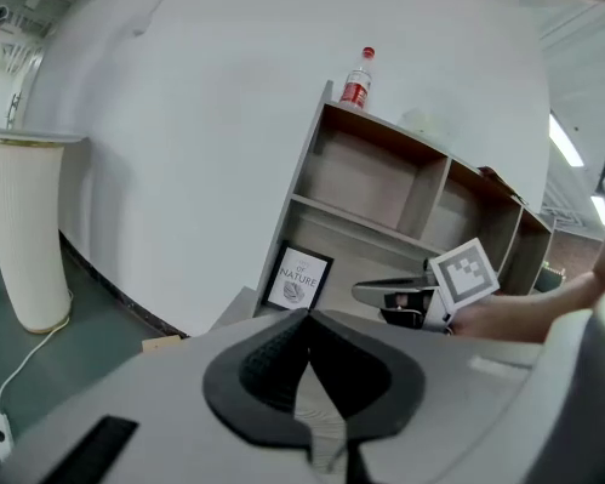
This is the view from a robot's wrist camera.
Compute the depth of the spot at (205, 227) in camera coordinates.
It's 549mm away.

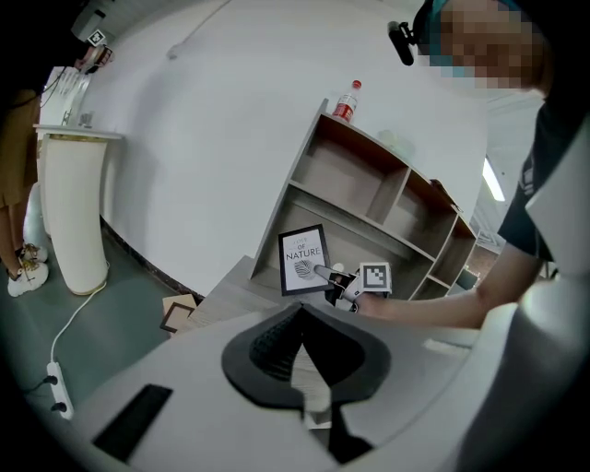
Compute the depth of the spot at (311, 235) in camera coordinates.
It's 432mm away.

